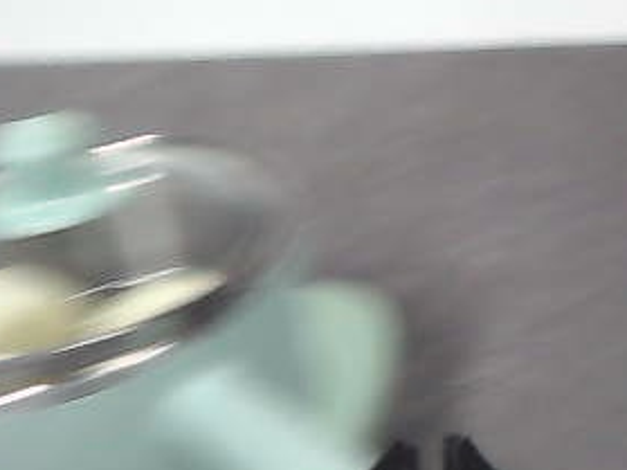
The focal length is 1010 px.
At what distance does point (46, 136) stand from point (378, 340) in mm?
165

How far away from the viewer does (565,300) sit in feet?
1.711

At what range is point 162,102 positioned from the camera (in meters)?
0.816

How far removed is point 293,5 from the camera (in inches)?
33.05

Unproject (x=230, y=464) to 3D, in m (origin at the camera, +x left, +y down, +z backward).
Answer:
(0.026, 0.071, -0.321)

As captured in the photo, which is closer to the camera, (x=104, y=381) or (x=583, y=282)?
(x=104, y=381)

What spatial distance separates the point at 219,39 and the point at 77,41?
13.6cm

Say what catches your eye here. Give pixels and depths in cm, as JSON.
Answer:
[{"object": "small steamer", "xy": [82, 369], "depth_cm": 32.0}, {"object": "buns", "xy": [48, 306], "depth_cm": 39.2}]

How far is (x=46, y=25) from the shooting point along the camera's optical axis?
36.51 inches

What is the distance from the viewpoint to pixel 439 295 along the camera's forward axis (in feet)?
1.793

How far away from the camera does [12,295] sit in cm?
39.2

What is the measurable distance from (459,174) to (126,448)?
1.190 feet

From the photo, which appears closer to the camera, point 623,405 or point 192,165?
point 192,165

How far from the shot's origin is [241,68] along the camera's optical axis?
33.20 inches

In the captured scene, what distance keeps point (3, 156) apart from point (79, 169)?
25mm

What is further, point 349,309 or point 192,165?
point 349,309

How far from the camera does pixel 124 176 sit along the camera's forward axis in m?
0.392

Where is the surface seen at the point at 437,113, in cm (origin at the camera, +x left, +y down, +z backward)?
(-8.8, -8.7, -71.8)
